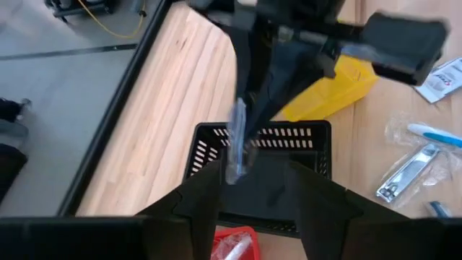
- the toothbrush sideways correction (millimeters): right 189
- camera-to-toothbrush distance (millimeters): 228
